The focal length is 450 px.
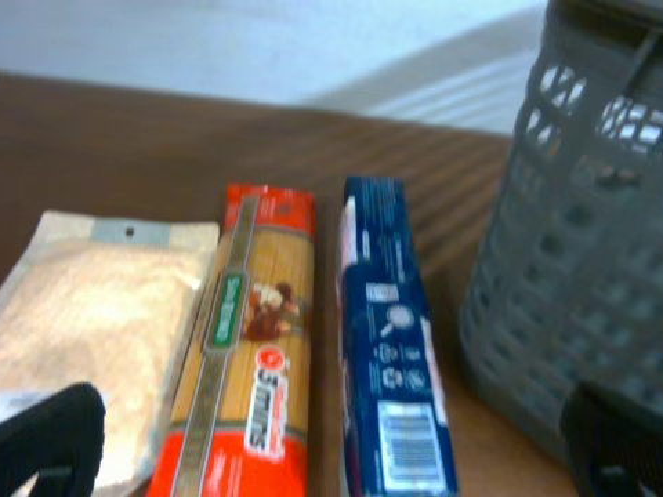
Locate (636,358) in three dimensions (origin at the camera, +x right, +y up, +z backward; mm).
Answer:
(145, -52, -206)

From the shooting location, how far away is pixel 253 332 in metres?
0.32

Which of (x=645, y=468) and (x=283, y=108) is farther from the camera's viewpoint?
(x=283, y=108)

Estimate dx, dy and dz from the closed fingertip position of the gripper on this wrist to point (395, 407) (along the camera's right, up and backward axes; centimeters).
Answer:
(3.3, -5.4, -14.9)

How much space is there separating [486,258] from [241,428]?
0.590ft

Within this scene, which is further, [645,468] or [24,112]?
[24,112]

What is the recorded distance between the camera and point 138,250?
0.39 m

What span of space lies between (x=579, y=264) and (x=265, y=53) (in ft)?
1.66

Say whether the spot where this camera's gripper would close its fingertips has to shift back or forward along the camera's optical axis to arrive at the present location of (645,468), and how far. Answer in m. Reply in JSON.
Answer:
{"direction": "back", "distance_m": 0.023}

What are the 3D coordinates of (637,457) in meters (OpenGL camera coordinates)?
(0.053, -0.036, -0.074)

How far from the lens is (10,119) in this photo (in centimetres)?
53.9

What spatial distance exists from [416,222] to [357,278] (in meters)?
0.18

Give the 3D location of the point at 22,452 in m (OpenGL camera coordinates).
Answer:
(-0.047, -0.031, -0.069)

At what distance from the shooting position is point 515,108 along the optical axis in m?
0.62

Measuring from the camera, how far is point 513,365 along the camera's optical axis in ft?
0.91

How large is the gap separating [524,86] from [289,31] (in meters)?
0.32

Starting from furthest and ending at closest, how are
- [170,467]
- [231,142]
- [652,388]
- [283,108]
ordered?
[283,108] → [231,142] → [170,467] → [652,388]

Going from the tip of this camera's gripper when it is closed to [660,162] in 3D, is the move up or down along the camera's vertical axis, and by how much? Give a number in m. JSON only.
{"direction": "up", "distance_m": 0.065}

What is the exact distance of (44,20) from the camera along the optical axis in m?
0.57

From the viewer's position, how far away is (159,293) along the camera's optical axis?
1.184 feet

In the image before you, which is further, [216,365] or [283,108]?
[283,108]

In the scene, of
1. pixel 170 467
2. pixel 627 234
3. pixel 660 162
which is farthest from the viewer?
pixel 170 467

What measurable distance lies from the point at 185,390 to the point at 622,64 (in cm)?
28.8

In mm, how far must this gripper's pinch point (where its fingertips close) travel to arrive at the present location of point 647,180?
146

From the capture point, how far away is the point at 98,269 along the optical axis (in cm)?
37.1

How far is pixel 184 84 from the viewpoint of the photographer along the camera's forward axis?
62.2 cm

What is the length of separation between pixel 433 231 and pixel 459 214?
0.05m
